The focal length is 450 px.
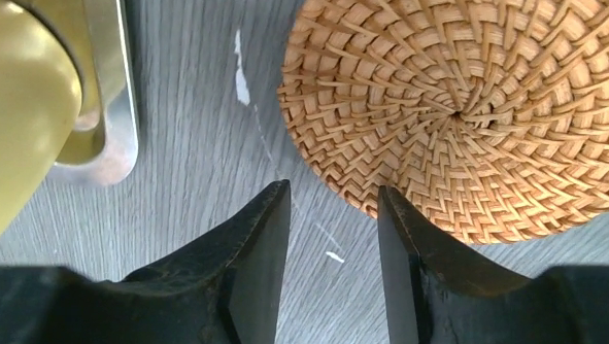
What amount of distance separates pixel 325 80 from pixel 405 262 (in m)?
0.059

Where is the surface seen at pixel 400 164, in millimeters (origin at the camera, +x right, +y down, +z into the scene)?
(30, -3, 138)

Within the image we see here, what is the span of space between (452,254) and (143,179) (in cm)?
14.4

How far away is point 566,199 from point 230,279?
10.0 cm

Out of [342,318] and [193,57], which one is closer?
[193,57]

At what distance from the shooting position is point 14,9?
0.442ft

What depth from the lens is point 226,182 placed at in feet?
0.585

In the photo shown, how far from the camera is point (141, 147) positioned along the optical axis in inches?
7.03

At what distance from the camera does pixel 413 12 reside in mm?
105

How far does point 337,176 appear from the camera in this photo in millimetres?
148

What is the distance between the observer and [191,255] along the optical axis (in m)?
0.088

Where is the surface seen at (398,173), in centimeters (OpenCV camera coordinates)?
(3.0, 0.0, 14.1)

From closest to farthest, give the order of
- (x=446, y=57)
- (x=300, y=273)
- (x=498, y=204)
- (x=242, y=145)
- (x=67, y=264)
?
(x=446, y=57) → (x=498, y=204) → (x=242, y=145) → (x=300, y=273) → (x=67, y=264)

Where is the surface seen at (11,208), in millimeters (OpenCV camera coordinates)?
(-86, 10, 138)

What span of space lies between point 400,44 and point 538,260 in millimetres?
101

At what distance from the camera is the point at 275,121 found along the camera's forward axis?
0.150 metres

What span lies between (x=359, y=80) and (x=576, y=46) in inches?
2.12

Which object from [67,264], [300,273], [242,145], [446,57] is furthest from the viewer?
[67,264]

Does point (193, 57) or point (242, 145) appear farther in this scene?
point (242, 145)

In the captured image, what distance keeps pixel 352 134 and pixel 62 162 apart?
0.120 metres

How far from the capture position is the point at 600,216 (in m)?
0.138

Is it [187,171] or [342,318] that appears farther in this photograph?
[342,318]

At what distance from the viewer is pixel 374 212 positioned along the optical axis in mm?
155
